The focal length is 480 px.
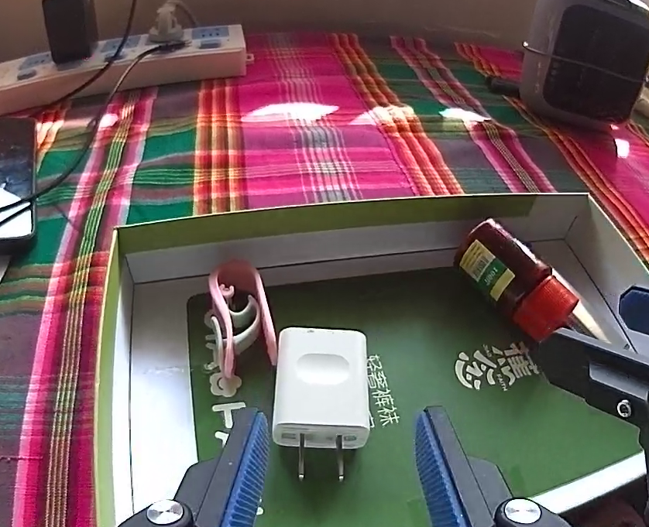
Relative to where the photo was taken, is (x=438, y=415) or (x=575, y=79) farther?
(x=575, y=79)

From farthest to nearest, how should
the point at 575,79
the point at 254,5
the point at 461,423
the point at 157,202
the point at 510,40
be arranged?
1. the point at 510,40
2. the point at 254,5
3. the point at 575,79
4. the point at 157,202
5. the point at 461,423

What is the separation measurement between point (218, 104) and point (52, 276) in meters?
0.185

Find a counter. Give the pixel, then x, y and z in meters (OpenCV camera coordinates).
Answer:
(324, 135), at (0.000, -0.085, 0.310)

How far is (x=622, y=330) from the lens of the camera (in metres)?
0.212

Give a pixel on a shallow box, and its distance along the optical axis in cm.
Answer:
(115, 360), 16.3 cm

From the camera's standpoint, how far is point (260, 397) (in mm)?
176

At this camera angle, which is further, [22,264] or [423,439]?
[22,264]

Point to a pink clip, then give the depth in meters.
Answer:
[265, 311], 0.183 meters

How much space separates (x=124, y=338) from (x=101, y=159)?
0.158m

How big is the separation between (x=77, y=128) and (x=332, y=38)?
27.8 centimetres

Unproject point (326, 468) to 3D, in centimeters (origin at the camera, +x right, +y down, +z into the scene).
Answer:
(0.0, 7.2, 15.8)

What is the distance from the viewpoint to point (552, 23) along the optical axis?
0.322 metres

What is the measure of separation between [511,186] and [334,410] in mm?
212

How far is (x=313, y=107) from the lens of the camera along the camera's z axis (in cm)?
34.5

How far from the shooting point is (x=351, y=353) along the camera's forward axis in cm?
16.9

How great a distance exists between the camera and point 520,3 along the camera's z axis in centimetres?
48.8

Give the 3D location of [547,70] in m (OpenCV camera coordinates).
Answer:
(0.183, -0.164, 0.345)

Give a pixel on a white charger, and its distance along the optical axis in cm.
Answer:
[321, 383], 16.0 cm

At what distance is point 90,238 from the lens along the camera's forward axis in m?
0.229

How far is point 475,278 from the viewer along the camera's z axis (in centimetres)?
20.9
